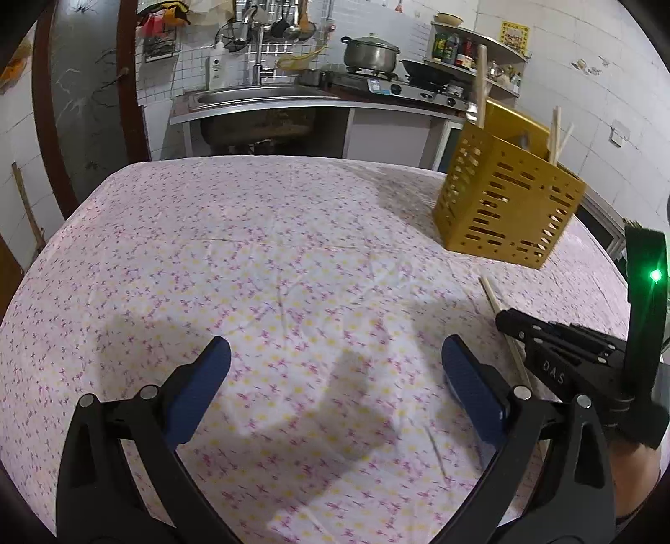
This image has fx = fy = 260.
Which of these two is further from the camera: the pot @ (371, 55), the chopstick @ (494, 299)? the pot
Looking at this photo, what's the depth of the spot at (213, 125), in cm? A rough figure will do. ~70 cm
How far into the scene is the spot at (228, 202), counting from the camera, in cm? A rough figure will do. ~26 cm
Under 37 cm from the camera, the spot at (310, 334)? yep
